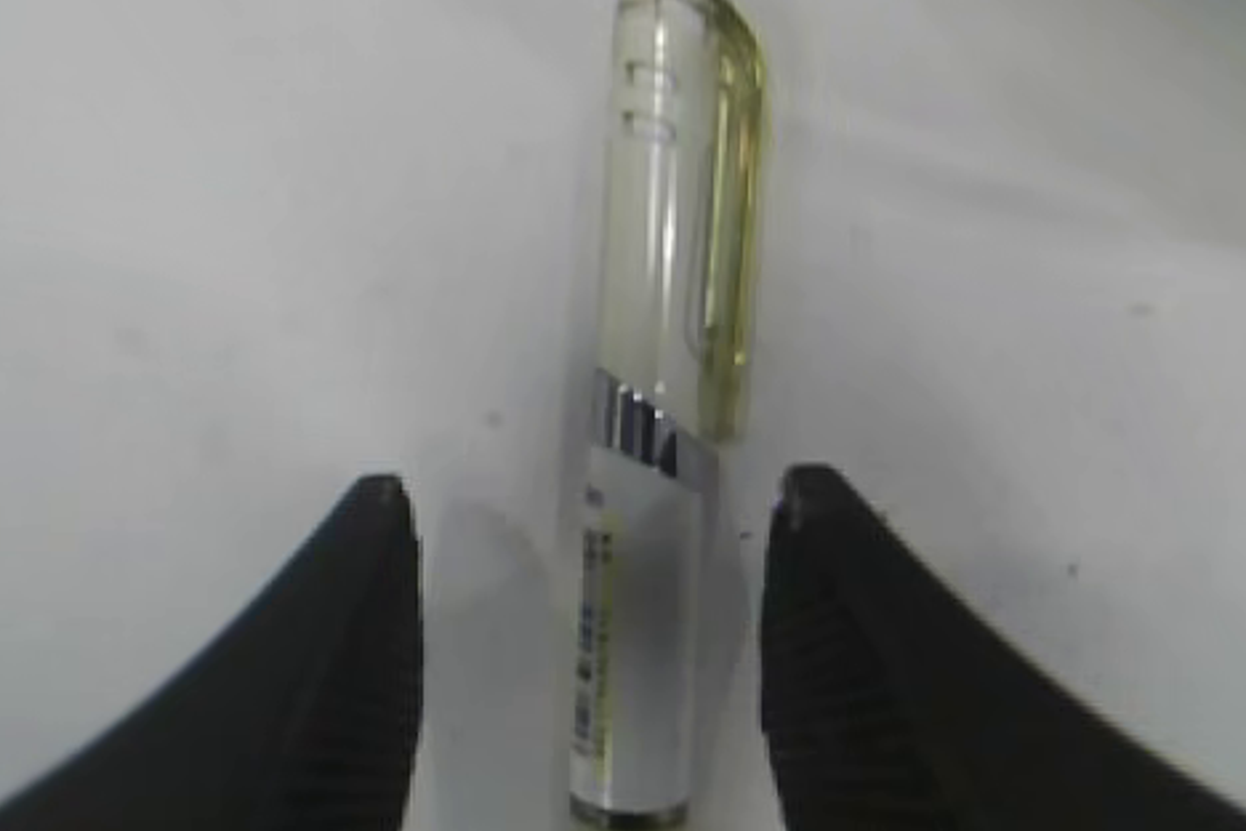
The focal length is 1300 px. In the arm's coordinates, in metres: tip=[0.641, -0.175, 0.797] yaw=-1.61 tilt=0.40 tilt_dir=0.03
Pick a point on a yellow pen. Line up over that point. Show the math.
Yellow pen: pixel (661, 363)
Going straight down, the gripper lands at: (583, 492)
Error right in the picture: about 0.008 m
Error up in the picture: about 0.012 m
Picture right, in the arm's axes = (cos(yaw), sin(yaw)) = (cos(-1.61), sin(-1.61)) = (-0.039, -0.999)
Picture up, in the arm's axes = (-sin(yaw), cos(yaw)) = (0.999, -0.039)
Move = error right * picture right + error up * picture up = 0.008 * (-0.039, -0.999) + 0.012 * (0.999, -0.039) = (0.012, -0.008) m
Goal = tip + move = (0.641, -0.175) + (0.012, -0.008) = (0.653, -0.183) m
Distance to move = sqrt(0.012^2 + (-0.008)^2) = 0.014 m
Lined up to begin with (within 0.02 m)? 0.014 < 0.02, so yes
